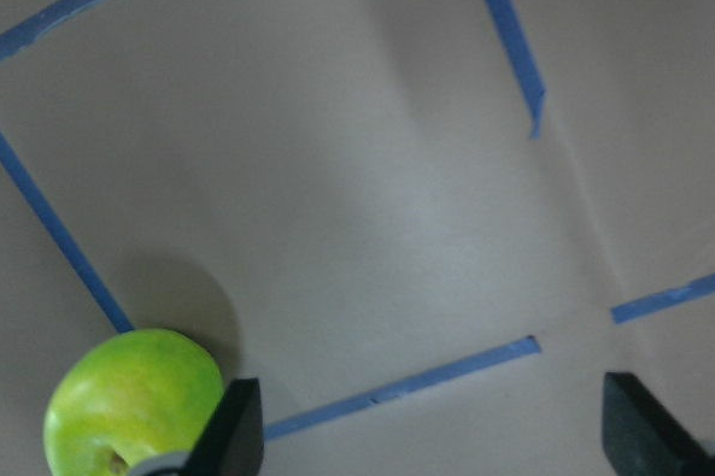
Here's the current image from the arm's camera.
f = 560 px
Query: State the lateral offset of the lime-green apple at [139, 398] with respect to the gripper tips. I need it in meters. Roughly is fine. Reply in plain English.
Result: That's 0.12 meters to the left.
Query: How far is the lime-green apple at [139, 398] from the tool's pointing line, up or down, in the wrist camera image (meters)? Roughly is fine. Reply in plain English.
Result: Target offset 0.04 meters down.
